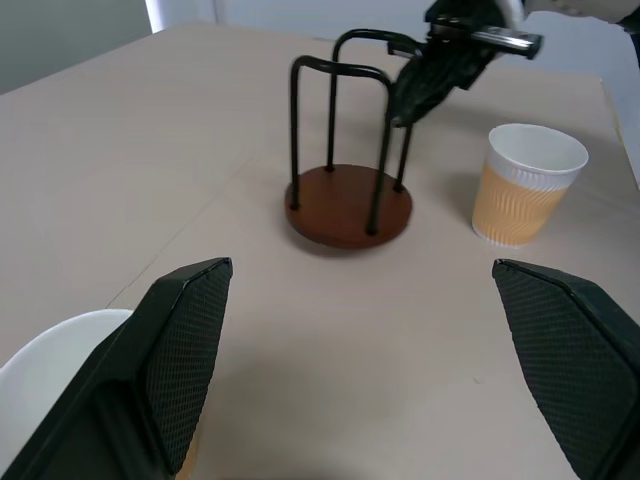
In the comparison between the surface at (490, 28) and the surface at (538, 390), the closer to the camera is the surface at (538, 390).
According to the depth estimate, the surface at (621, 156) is 0.433 meters from the camera.
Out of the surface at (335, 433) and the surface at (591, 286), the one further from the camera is the surface at (335, 433).
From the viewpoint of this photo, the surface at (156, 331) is 0.064 meters away.
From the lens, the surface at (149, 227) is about 0.360 meters away.
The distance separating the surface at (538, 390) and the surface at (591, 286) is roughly 0.025 meters.
